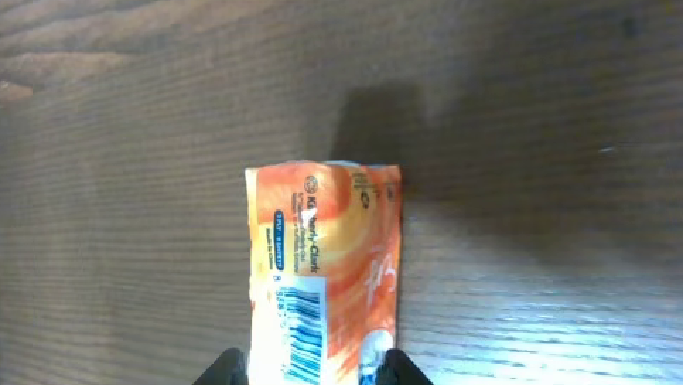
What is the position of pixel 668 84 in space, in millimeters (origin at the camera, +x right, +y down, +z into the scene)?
(80, -27, 120)

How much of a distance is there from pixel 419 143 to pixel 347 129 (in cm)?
2.5

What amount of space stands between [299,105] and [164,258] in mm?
92

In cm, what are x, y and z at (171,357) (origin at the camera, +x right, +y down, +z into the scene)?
(-7.7, 7.4, 19.8)

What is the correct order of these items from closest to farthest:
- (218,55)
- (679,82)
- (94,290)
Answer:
(679,82) → (218,55) → (94,290)

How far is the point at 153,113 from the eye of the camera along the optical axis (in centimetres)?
19.3

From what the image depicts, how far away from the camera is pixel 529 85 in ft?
0.436

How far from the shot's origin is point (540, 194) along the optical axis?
5.25 inches

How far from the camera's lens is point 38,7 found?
22.1 centimetres

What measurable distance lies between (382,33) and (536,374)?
0.373 feet

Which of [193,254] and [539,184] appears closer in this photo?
[539,184]

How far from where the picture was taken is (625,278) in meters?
0.126

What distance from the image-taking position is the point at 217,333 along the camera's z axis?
186mm

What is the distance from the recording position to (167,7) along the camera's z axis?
0.609 ft

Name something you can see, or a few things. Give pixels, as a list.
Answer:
- orange packet (324,309)

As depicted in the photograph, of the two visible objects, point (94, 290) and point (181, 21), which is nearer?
point (181, 21)

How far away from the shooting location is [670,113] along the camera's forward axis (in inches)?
4.73

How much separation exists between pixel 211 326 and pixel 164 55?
4.51 inches
